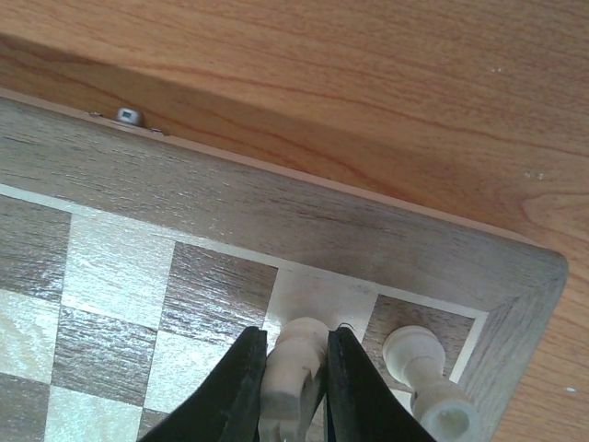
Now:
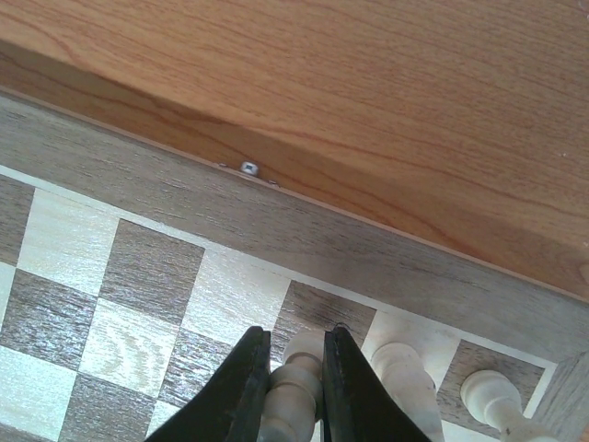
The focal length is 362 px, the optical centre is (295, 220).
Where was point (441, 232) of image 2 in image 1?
[361, 174]
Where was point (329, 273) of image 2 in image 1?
[217, 231]
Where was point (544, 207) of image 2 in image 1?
[479, 136]
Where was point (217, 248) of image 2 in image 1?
[85, 211]
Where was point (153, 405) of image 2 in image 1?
[47, 391]
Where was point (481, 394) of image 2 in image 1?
[399, 353]
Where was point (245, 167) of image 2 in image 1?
[121, 114]
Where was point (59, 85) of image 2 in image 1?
out of view
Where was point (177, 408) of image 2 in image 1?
[74, 391]
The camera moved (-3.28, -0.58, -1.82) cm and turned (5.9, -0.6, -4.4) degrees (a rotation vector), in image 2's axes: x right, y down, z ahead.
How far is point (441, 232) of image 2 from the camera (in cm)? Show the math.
Match in image 1: (361, 174)
Lens distortion: small
Corrected for the turn = (361, 174) rotated by (-5.9, 0.6, 4.4) degrees = (366, 217)
Parallax in x = 366 - 441 = -75 px
Pixels from centre = 366 - 295 = 71 px
Depth = (focal length * move right - pixels from centre * move ahead) / parallax = (362 * (-3.28) - 71 * (-1.82)) / (-75) = (-1187.36 - (-129.22)) / (-75) = -1058.14 / (-75) = 14.1 cm
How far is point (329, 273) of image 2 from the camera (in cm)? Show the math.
Match in image 1: (217, 231)
Lens distortion: small
Corrected for the turn = (217, 231) rotated by (-5.9, 0.6, 4.4) degrees = (218, 263)
Parallax in x = 218 - 329 = -111 px
Pixels from centre = 218 - 295 = -77 px
Depth = (focal length * move right - pixels from centre * move ahead) / parallax = (362 * (-3.28) - (-77) * (-1.82)) / (-111) = (-1187.36 - 140.14) / (-111) = -1327.5 / (-111) = 12.0 cm
